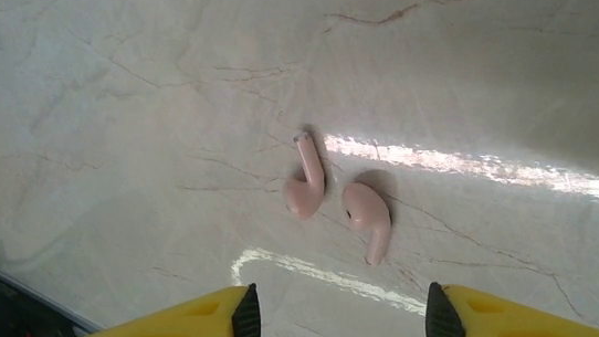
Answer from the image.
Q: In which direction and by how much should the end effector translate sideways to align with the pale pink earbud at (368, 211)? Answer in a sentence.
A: For the fingers to line up with the pale pink earbud at (368, 211), the hand should shift 0.9 cm right.
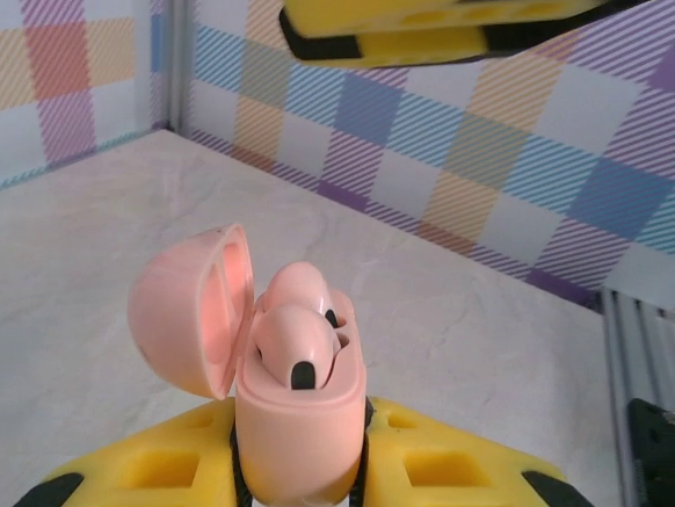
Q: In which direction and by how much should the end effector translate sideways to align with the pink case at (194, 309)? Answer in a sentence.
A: For the fingers to line up with the pink case, the hand should shift 1.6 cm left.
